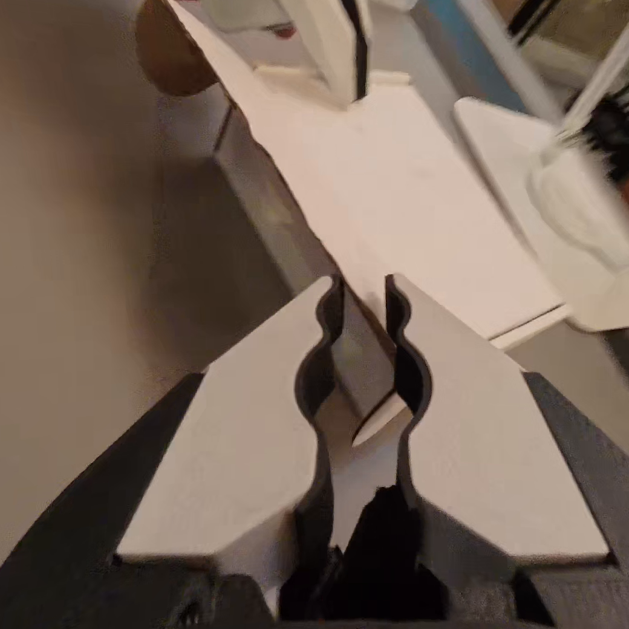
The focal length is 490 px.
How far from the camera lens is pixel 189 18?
7.43 inches

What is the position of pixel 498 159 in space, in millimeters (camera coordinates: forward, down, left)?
(384, -125, -153)

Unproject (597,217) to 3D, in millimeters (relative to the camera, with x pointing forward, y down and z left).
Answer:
(403, -84, -252)

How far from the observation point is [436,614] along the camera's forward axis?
171 millimetres

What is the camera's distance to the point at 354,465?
0.647 ft

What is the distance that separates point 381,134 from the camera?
231mm

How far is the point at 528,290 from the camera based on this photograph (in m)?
0.22

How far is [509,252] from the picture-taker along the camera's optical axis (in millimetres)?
229

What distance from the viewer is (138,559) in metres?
0.07

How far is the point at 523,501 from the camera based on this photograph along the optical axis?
0.218 feet

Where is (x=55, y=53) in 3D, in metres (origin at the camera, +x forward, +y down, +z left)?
(0.242, -0.119, 0.115)

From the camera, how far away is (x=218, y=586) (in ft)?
0.20
